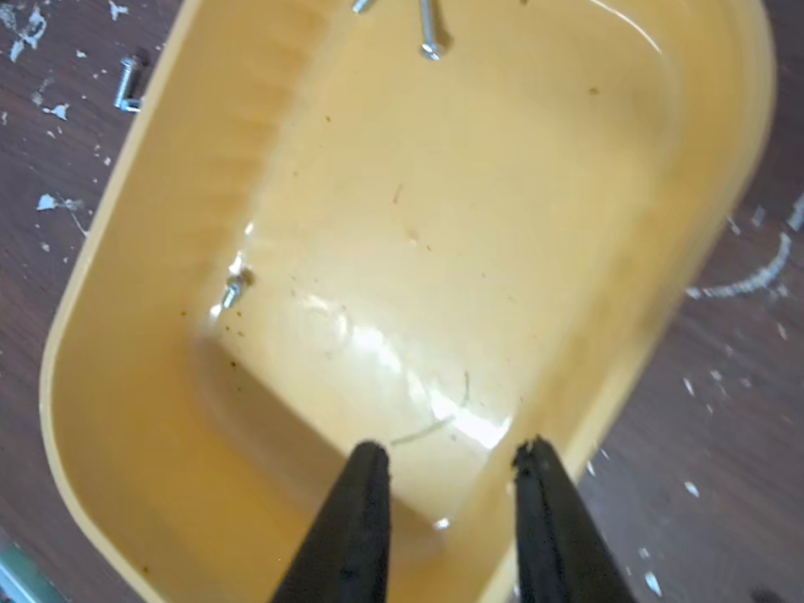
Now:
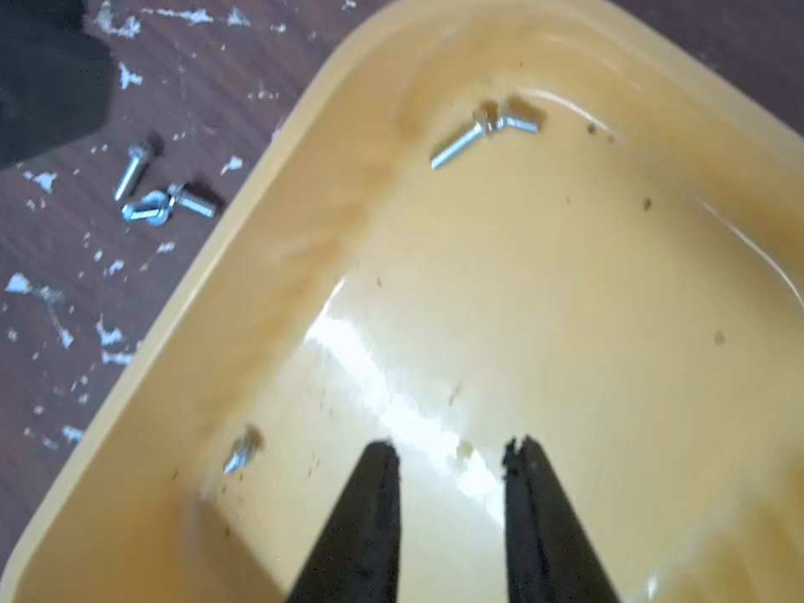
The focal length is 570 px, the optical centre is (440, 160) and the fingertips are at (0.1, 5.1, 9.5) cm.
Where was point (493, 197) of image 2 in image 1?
[406, 26]
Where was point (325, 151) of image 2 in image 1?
out of view
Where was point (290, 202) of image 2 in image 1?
[225, 35]
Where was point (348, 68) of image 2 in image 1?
out of view
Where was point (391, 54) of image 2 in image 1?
out of view
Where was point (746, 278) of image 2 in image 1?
[606, 36]
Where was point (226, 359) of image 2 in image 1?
[201, 203]
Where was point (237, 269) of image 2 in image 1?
[187, 106]
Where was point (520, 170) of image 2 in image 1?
out of view
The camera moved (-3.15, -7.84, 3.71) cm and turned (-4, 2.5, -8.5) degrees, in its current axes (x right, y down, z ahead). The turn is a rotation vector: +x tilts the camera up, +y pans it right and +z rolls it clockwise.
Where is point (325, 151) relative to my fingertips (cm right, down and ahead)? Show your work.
In image 1: out of view, so can't triangulate
Depth: about 14.3 cm
Right of the camera = (x - centre x) * depth / focal length = (325 - 440) * 14.3 / 570 = -2.9 cm
Down from the camera = (y - centre y) * depth / focal length = (151 - 160) * 14.3 / 570 = -0.2 cm
From the fingertips = (right, down, depth) - fingertips = (-2.9, -0.2, 14.3) - (0.1, 5.1, 9.5) = (-3.0, -5.3, 4.8) cm
Between the fingers? no
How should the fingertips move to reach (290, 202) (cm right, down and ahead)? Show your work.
In image 1: (225, 35)
Lens distortion: small
With the camera's turn undone = (225, 35) rotated by (4, -2.5, 8.5) degrees = (216, -44)
Parallax in y = -44 - 202 = -246 px
Pixels from centre = -44 - 160 = -204 px
Depth = (focal length * move down - pixels from centre * move ahead) / parallax = (570 * (-7.84) - (-204) * 3.71) / (-246) = (-4468.8 - (-756.84)) / (-246) = -3711.96 / (-246) = 15.1 cm
Right of the camera = (x - centre x) * depth / focal length = (290 - 440) * 15.1 / 570 = -4.0 cm
Down from the camera = (y - centre y) * depth / focal length = (202 - 160) * 15.1 / 570 = 1.1 cm
From the fingertips = (right, down, depth) - fingertips = (-4.0, 1.1, 15.1) - (0.1, 5.1, 9.5) = (-4.1, -4.0, 5.6) cm
Between the fingers? no
